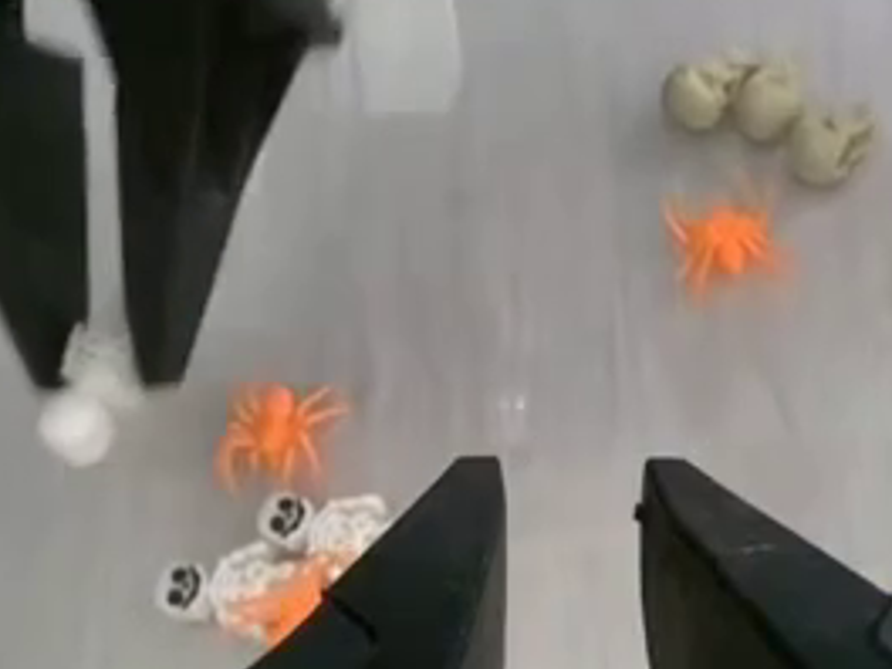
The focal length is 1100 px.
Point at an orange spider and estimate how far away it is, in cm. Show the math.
Pixel: (724, 241)
Edges: (680, 249), (772, 226)
Apparent size = √((772 - 680)² + (249 - 226)²) = 95 px
Physical size ≈ 2.2 cm
Distance from the camera = focal length × physical size / apparent size = 1100 × 2.2 / 95 = 25.5 cm
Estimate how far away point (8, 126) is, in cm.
20.2
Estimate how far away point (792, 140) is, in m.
0.263
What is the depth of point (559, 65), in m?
0.291
